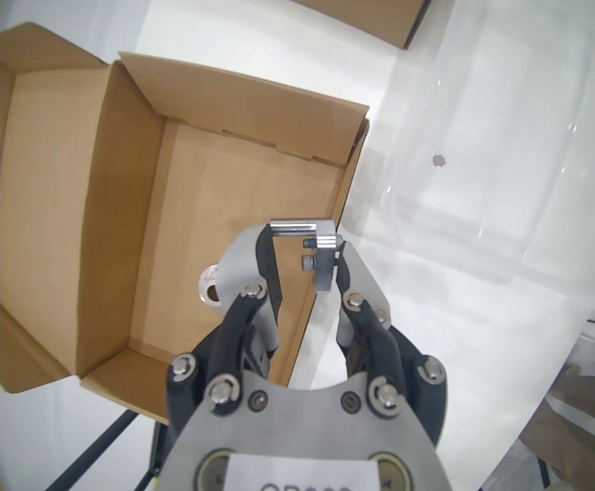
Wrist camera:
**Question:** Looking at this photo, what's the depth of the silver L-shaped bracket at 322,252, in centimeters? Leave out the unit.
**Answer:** 13.0

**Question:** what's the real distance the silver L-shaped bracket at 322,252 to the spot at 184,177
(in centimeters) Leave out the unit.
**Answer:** 18.9

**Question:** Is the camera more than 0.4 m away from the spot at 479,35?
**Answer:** No

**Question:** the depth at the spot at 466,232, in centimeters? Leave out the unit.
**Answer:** 22.0

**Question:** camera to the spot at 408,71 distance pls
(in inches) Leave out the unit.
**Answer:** 8.0

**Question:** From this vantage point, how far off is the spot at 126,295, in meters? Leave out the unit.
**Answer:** 0.248

